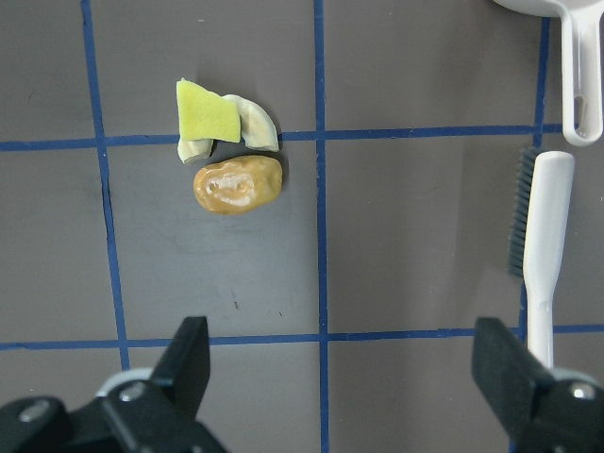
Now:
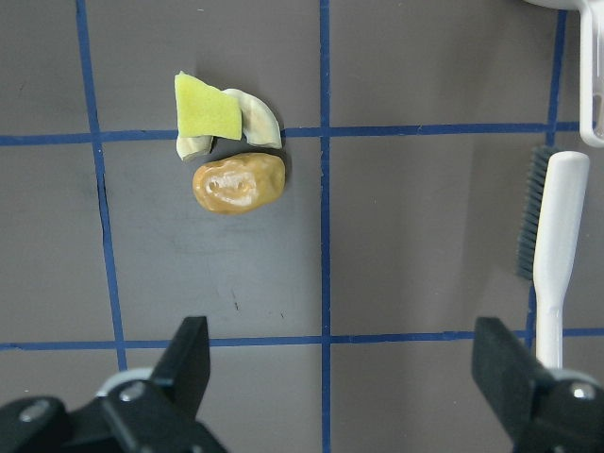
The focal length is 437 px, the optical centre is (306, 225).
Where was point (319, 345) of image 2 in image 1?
[317, 343]
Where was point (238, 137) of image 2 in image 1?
[237, 140]
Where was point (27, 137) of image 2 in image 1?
[35, 142]
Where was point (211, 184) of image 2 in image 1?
[211, 185]
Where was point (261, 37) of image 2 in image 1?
[259, 45]
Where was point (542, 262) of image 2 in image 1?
[531, 259]
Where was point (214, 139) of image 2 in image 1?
[214, 142]
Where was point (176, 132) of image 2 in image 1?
[177, 136]
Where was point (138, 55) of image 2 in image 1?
[141, 63]
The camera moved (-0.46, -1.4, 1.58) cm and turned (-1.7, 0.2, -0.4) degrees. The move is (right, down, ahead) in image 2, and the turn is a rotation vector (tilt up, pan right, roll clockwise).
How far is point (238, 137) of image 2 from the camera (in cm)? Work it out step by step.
In image 1: (237, 140)
Lens distortion: small
Without the rotation = (237, 140) rotated by (1.7, -0.2, 0.4) degrees = (236, 126)
Disparity in y = 126 - 137 = -11 px
Pixels from centre = 126 - 225 = -99 px
Depth = (focal length * move down - pixels from centre * move ahead) / disparity = (437 * (-1.4) - (-99) * 1.58) / (-11) = (-611.8 - (-156.42)) / (-11) = -455.38 / (-11) = 41.4 cm
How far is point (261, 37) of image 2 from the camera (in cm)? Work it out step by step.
In image 1: (259, 45)
Lens distortion: small
Without the rotation = (259, 45) rotated by (1.7, -0.2, 0.4) degrees = (258, 29)
Disparity in y = 29 - 37 = -8 px, too small to triangulate
Estimated depth ≈ 44.1 cm
